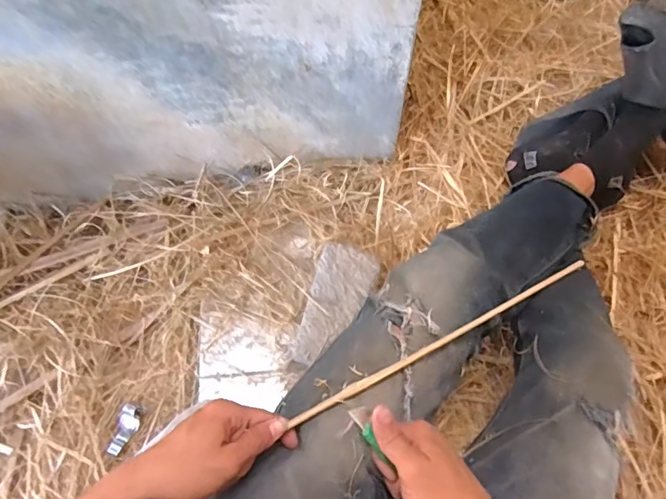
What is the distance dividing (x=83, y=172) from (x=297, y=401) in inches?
25.16

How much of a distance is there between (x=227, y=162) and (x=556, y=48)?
0.703 meters

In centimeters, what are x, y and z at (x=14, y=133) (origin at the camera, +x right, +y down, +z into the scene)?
(-49.8, -18.2, 79.6)

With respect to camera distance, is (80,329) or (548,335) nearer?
(548,335)

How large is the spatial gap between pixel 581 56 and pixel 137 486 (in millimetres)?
1047

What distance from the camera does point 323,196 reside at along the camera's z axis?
0.945 m

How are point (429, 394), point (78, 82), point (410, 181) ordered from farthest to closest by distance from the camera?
point (410, 181) > point (78, 82) > point (429, 394)

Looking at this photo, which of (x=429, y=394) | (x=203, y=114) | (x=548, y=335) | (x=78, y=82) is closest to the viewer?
(x=429, y=394)

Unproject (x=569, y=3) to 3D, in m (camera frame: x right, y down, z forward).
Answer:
(0.514, -0.534, 1.072)

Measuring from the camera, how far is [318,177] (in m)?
0.937

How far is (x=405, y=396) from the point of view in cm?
48.9

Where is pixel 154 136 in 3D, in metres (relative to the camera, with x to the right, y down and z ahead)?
(-0.301, -0.191, 0.850)

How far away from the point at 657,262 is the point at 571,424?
43.9cm

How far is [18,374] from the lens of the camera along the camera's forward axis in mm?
818

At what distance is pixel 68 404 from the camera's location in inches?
31.28

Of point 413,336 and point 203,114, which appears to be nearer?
point 413,336

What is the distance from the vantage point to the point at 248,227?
904 mm

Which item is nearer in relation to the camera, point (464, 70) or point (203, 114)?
point (203, 114)

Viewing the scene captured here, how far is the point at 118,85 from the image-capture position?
0.732 m

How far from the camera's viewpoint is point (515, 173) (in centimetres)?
93.5

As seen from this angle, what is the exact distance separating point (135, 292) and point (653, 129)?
895 millimetres

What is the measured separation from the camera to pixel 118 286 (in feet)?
2.900

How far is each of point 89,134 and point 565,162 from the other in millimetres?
807
